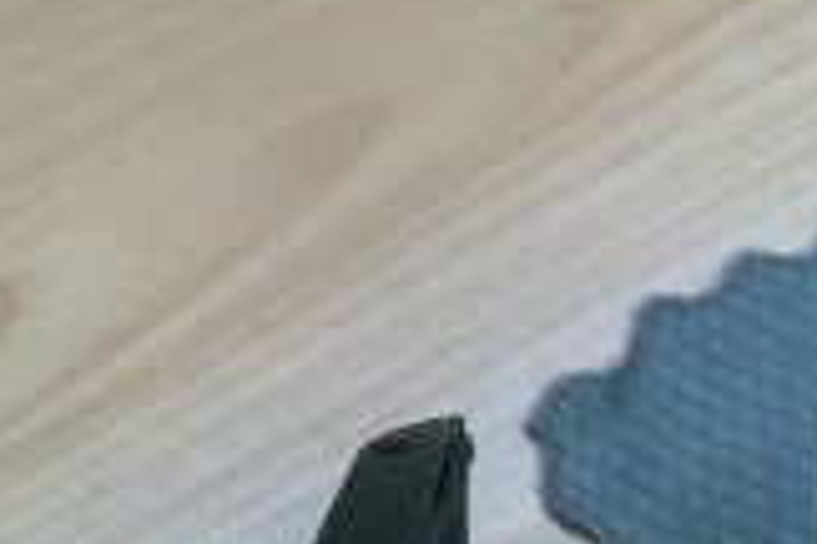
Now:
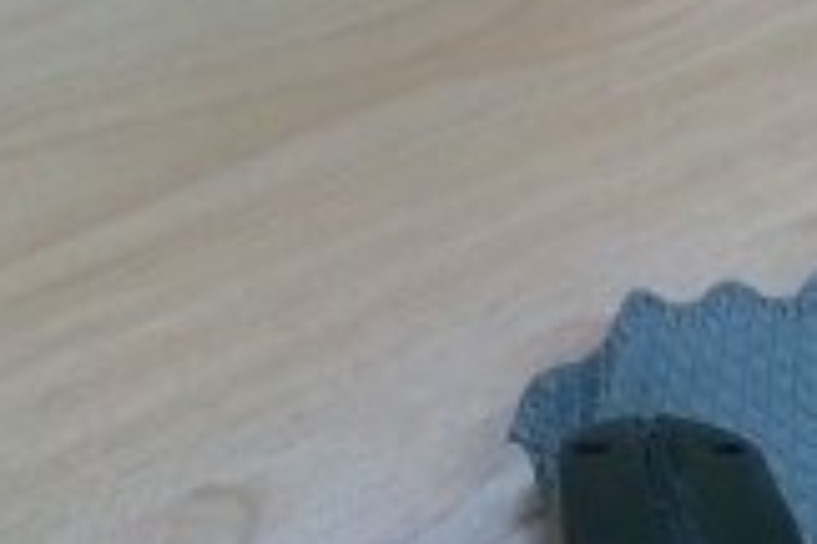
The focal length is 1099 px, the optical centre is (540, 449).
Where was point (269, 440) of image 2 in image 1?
[26, 236]
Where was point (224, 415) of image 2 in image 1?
out of view
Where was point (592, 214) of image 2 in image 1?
[354, 7]
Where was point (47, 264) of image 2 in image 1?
out of view
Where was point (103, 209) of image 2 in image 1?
out of view
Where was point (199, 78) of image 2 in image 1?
out of view
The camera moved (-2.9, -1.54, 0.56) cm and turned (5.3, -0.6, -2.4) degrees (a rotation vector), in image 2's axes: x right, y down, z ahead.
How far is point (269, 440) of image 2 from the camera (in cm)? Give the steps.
Match in image 1: (26, 236)
Lens distortion: small
Without the rotation = (26, 236) rotated by (-5.3, 0.6, 2.4) degrees = (54, 320)
Parallax in x = 54 - 269 = -215 px
Pixels from centre = 54 - 540 = -486 px
Depth = (focal length * move right - pixels from centre * move ahead) / parallax = (1099 * (-2.9) - (-486) * 0.56) / (-215) = (-3187.1 - (-272.16)) / (-215) = -2914.94 / (-215) = 13.6 cm
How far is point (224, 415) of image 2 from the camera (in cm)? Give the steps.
Match in image 1: out of view, so can't triangulate
Depth by eye ≈ 13.5 cm
